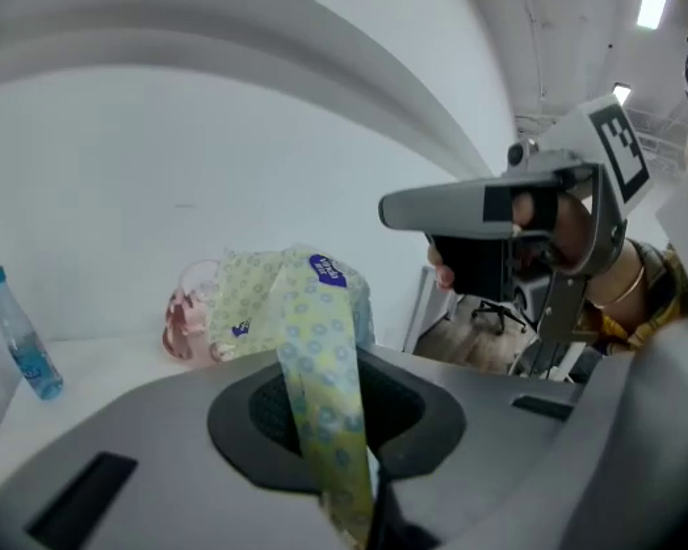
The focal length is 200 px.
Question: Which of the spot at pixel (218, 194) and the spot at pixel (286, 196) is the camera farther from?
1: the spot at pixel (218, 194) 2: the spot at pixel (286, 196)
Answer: 2

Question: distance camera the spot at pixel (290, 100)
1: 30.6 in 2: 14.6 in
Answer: 2

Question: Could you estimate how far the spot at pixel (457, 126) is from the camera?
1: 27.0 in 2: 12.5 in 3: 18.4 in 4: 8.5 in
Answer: 1

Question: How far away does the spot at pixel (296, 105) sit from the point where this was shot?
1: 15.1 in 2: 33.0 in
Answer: 1

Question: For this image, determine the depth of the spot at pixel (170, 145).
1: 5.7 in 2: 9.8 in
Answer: 2

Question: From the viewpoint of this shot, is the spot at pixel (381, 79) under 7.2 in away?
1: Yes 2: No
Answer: 2

